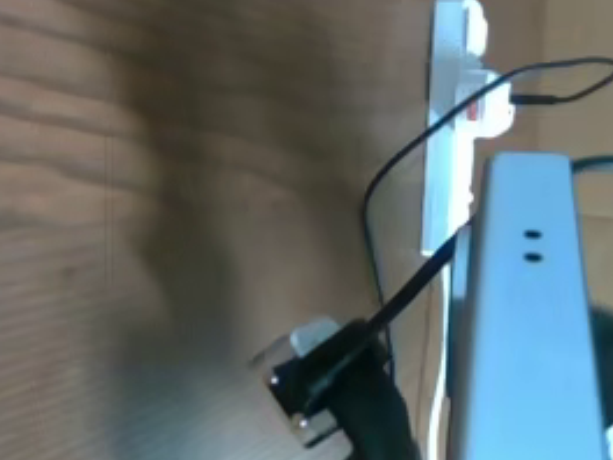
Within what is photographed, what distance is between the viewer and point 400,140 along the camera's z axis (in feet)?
1.813

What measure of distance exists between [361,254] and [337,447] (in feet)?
0.422

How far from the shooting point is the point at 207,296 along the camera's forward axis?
1.182 feet

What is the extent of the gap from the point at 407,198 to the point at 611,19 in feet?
1.676

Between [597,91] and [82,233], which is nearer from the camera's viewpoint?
[82,233]

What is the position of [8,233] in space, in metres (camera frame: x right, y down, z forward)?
(-0.090, 0.002, 0.263)

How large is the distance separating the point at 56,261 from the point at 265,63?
0.153 m

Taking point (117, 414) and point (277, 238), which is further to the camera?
point (277, 238)

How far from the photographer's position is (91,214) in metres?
0.294

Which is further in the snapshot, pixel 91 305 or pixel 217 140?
pixel 217 140

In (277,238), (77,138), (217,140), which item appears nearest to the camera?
(77,138)

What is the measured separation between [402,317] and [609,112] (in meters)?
0.505

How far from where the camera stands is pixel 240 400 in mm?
393

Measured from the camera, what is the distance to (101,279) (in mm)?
301

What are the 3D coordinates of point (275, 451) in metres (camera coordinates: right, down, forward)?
(-0.016, 0.123, 0.430)

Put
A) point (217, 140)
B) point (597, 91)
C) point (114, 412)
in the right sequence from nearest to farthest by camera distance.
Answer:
point (114, 412) → point (217, 140) → point (597, 91)

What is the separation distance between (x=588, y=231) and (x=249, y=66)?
0.699m

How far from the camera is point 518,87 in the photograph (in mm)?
870

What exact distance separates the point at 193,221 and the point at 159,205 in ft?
0.080

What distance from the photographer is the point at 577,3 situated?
0.927m

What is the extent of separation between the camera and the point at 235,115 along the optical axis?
367 mm

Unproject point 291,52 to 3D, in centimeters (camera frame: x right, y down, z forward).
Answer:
(-0.5, -9.1, 40.4)

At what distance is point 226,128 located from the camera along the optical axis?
360 millimetres
